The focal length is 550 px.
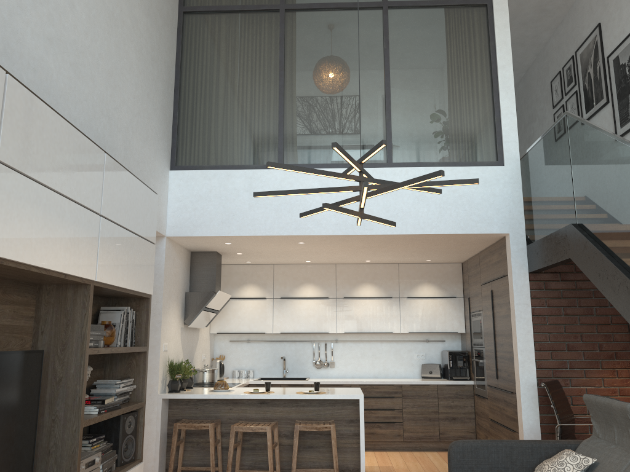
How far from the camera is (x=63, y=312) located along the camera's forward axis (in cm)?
310

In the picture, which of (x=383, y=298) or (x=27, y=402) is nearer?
(x=27, y=402)

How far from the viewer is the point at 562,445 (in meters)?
3.81

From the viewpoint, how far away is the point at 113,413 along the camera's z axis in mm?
3415

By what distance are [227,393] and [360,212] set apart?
3170 millimetres

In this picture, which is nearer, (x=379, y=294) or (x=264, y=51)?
(x=264, y=51)

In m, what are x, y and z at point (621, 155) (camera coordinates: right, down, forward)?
(2.06, -0.54, 3.67)

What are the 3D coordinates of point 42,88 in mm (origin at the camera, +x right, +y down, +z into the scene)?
(-1613, -871, 3225)

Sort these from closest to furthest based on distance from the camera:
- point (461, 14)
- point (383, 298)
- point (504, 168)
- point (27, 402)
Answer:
1. point (27, 402)
2. point (504, 168)
3. point (461, 14)
4. point (383, 298)

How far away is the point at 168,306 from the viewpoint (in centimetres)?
563

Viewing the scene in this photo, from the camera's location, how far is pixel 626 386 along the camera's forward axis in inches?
201

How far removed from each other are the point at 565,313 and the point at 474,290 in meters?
1.61

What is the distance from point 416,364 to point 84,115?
5475 millimetres

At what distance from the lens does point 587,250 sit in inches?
160

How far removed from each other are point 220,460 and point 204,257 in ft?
7.53

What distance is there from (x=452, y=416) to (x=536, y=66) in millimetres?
5335

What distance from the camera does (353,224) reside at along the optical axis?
18.0 feet

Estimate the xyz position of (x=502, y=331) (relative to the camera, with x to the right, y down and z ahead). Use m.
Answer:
(1.95, 0.99, 5.66)

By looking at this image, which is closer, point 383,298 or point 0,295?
point 0,295

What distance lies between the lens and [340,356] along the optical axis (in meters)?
7.60

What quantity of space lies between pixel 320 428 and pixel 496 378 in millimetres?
2140

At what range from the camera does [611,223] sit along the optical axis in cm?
381

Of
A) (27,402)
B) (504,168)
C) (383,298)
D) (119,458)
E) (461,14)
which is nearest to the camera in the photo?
(27,402)
